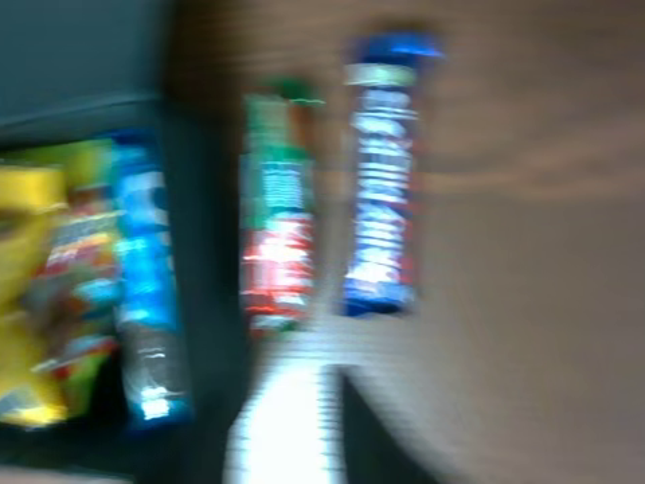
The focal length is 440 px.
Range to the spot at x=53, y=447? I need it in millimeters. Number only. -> 235
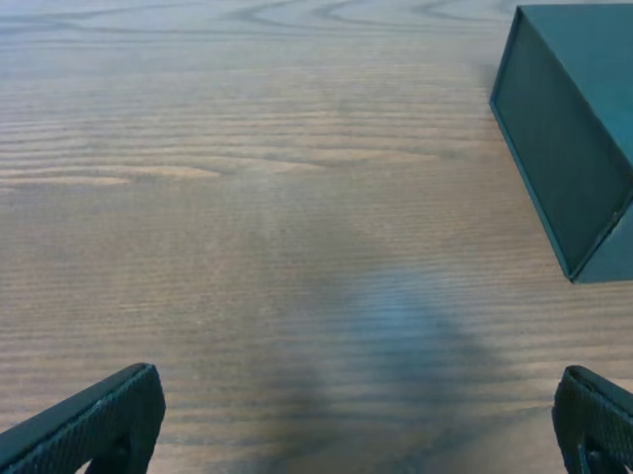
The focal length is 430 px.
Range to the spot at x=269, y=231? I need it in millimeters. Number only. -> 276
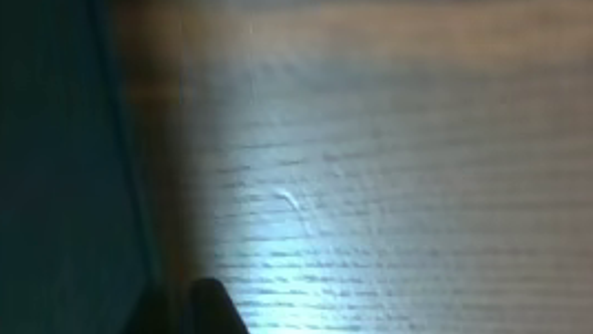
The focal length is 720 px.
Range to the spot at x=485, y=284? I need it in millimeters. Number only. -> 195
